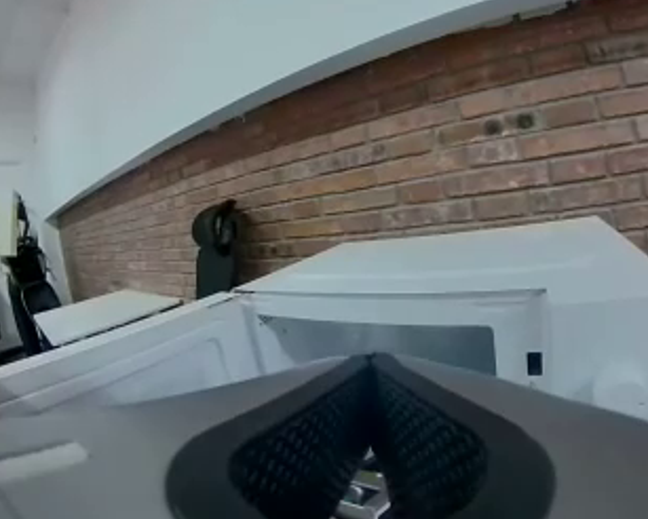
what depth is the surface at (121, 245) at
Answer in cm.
197.6 centimeters
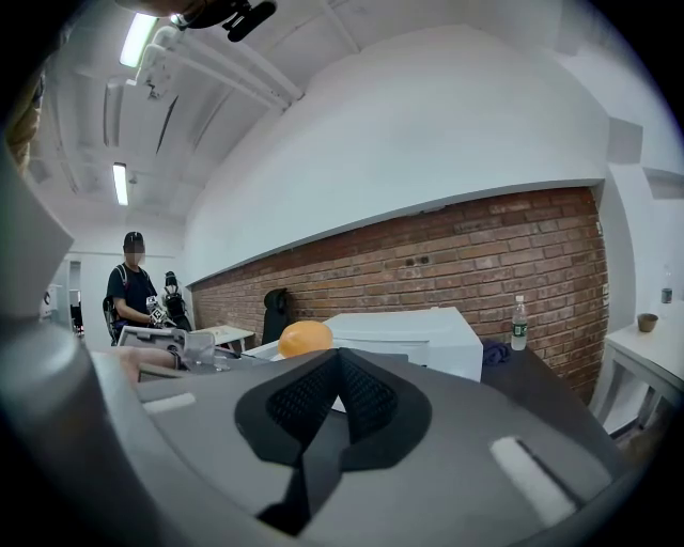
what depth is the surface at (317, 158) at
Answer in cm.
87.5 centimeters
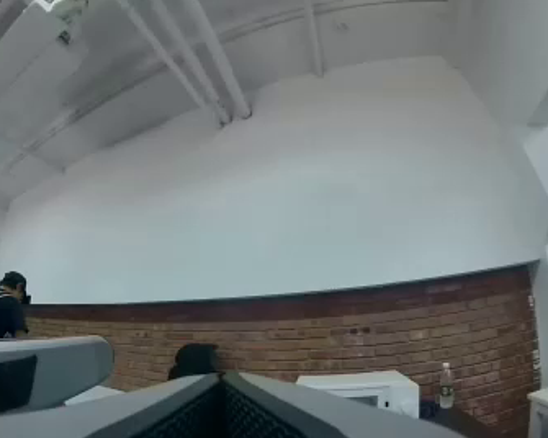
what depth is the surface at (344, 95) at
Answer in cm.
177.3 centimeters
